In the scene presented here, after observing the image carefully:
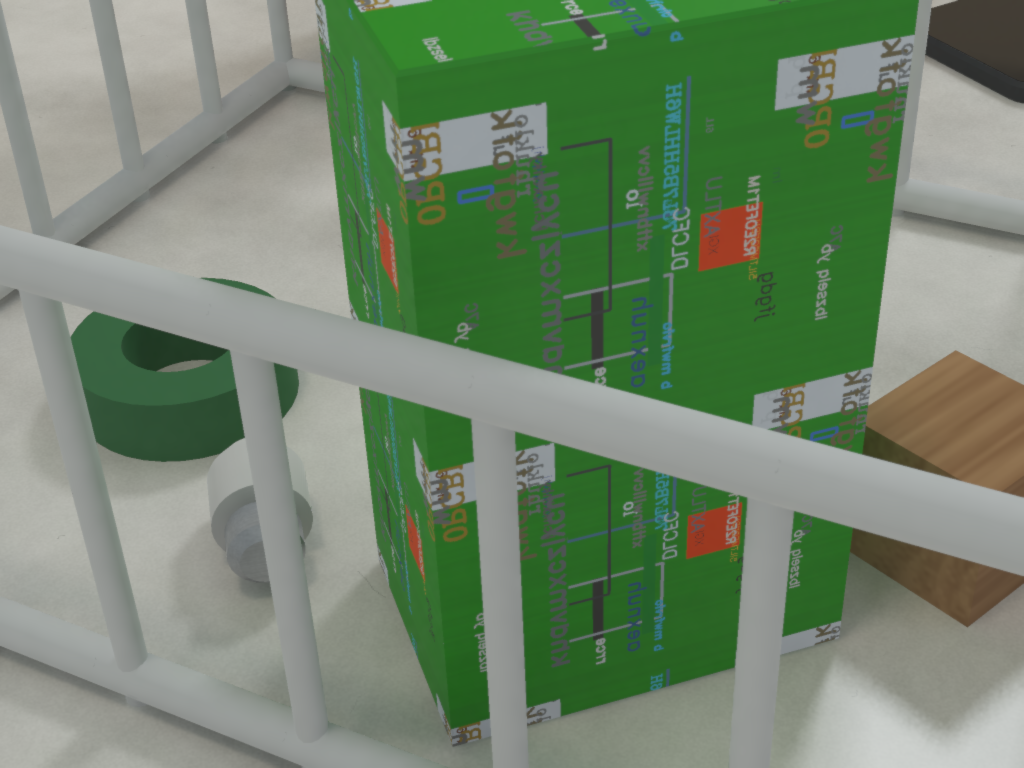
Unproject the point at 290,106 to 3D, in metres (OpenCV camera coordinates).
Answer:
(-0.083, -0.104, 0.593)

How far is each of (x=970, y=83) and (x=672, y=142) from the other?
1.169 ft

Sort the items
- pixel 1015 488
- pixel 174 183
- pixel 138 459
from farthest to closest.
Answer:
pixel 174 183
pixel 138 459
pixel 1015 488

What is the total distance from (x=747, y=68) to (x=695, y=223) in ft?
0.098

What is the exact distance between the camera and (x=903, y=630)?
365 mm

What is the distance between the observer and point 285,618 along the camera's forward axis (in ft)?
1.012

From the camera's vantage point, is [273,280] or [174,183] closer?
[273,280]

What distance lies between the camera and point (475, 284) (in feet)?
0.900

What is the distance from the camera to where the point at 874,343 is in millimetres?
313

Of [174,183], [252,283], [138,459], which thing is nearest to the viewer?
[138,459]

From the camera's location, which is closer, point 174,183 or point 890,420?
point 890,420

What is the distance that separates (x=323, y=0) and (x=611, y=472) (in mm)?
105

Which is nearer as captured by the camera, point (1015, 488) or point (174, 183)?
point (1015, 488)

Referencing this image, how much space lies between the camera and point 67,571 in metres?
0.391

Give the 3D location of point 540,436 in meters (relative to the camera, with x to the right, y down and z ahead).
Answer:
(0.004, 0.008, 0.247)

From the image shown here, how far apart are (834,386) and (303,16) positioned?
1.333ft

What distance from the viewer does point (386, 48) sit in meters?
0.254

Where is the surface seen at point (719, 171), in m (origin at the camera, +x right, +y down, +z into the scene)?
(0.036, -0.037, 0.278)

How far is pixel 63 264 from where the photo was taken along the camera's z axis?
0.919 feet

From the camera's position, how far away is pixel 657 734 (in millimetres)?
343

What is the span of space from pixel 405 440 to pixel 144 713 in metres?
0.096

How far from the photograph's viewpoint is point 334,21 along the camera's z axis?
288 millimetres

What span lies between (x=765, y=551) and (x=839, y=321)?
0.081 m
